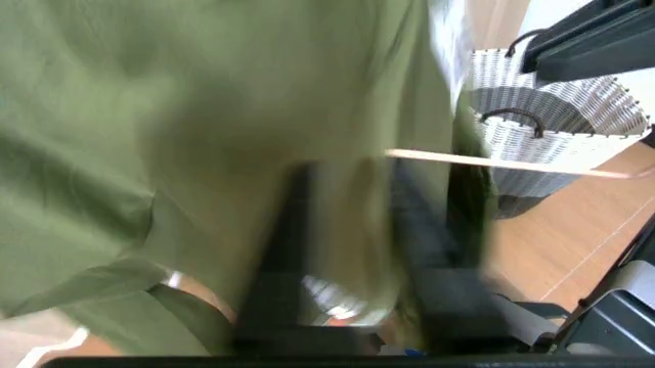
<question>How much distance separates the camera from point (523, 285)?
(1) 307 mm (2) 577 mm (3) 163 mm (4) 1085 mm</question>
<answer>4</answer>
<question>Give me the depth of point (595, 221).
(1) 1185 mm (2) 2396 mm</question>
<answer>1</answer>
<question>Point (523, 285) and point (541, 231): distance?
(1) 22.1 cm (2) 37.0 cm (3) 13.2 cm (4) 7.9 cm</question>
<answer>1</answer>
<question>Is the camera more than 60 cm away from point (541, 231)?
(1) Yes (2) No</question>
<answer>1</answer>
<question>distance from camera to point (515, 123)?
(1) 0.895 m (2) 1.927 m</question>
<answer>1</answer>
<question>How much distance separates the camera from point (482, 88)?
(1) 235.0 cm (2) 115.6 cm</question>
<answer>2</answer>
